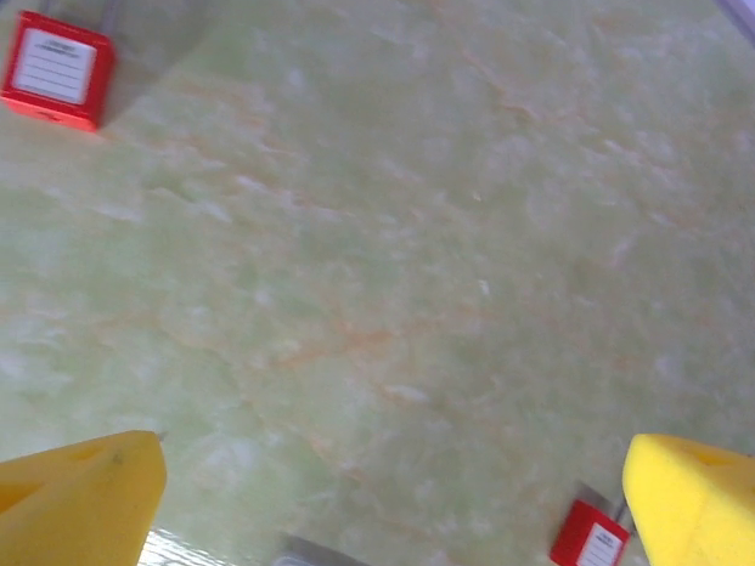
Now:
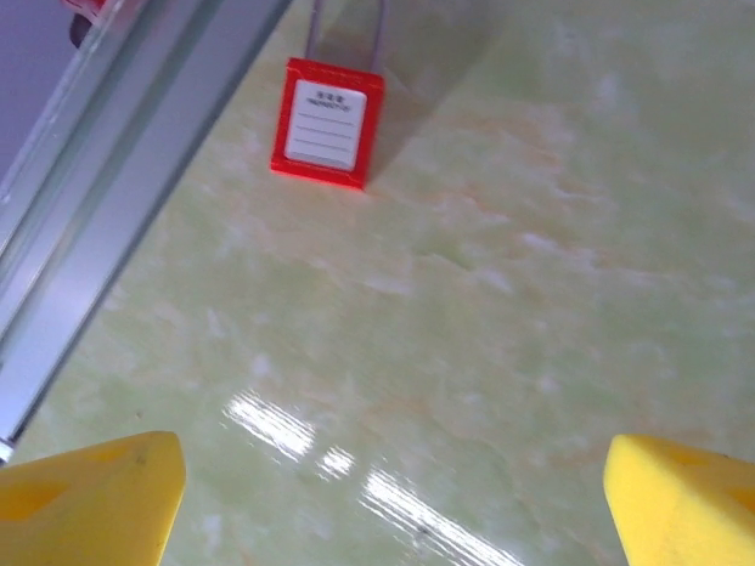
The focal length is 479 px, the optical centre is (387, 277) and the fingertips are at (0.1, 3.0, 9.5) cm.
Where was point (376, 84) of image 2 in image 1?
[104, 42]
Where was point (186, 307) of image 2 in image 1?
out of view
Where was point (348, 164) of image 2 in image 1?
[76, 99]
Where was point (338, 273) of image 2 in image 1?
[72, 201]
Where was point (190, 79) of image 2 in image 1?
out of view
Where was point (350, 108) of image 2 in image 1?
[79, 56]
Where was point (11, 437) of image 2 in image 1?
out of view
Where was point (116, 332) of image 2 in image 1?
out of view
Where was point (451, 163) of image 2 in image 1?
[175, 118]
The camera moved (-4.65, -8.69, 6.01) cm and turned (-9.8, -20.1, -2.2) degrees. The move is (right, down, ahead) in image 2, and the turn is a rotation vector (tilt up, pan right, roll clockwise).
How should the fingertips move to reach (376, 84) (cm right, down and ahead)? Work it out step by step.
Same point in image 1: (104, 42)
Lens distortion: small
With the camera's turn undone = (104, 42) rotated by (9.8, 20.1, 2.2) degrees = (292, -38)
Parallax in y = -38 − 84 = -122 px
Pixels from centre = -38 − 277 = -315 px
Depth = (focal length × move down − pixels from centre × move ahead) / parallax = (479 × (-8.69) − (-315) × 6.01) / (-122) = (-4162.51 − (-1893.15)) / (-122) = -2269.36 / (-122) = 18.6 cm
Right of the camera = (x − centre x) × depth / focal length = (376 − 387) × 18.6 / 479 = -0.4 cm
Down from the camera = (y − centre y) × depth / focal length = (84 − 277) × 18.6 / 479 = -7.5 cm
Offset = (right, down, depth) − fingertips = (-0.4, -7.5, 18.6) − (0.1, 3.0, 9.5) = (-0.5, -10.5, 9.1) cm
Would the fingertips close on that exact spot? no
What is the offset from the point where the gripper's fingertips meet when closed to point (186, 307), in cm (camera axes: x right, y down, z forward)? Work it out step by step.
Same point in image 1: out of view, so can't triangulate
Depth by eye ≈ 21.7 cm
Right of the camera = (x − centre x) × depth / focal length = (186 − 387) × 21.7 / 479 = -9.1 cm
Down from the camera = (y − centre y) × depth / focal length = (307 − 277) × 21.7 / 479 = 1.4 cm
Offset = (right, down, depth) − fingertips = (-9.1, 1.4, 21.7) − (0.1, 3.0, 9.5) = (-9.2, -1.6, 12.2) cm
Would the fingertips close on that exact spot? no
